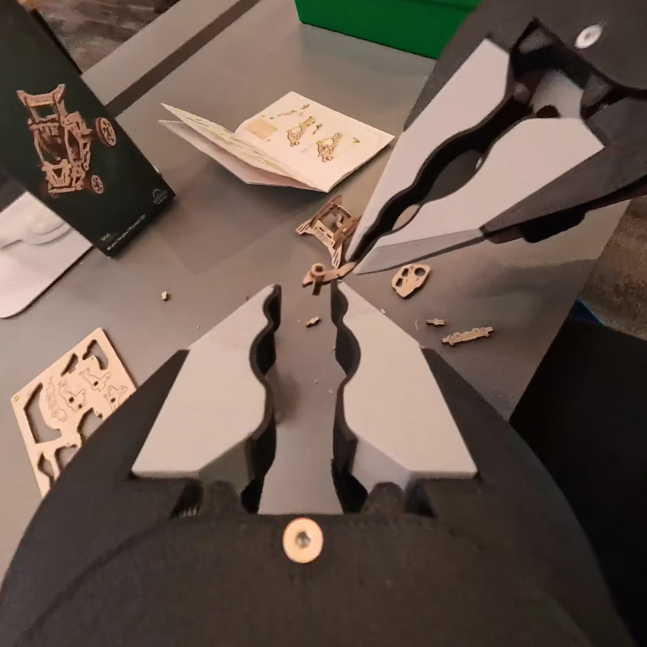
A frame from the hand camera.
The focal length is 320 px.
1. The surface at (628, 295) is how far from the camera, in inches?
35.1
2. Estimate depth: the surface at (110, 26). I need it in inches.
92.9
3. Can you tell how far the surface at (387, 31) is from the camera, in inches?
14.5
4. is the surface at (410, 213) nearer to camera compared to the surface at (369, 483)
no
5. Is the surface at (157, 317) less than 8 inches out from the lens?
no
6. What's the distance to the surface at (223, 72) from the camera position, in inches?
16.8
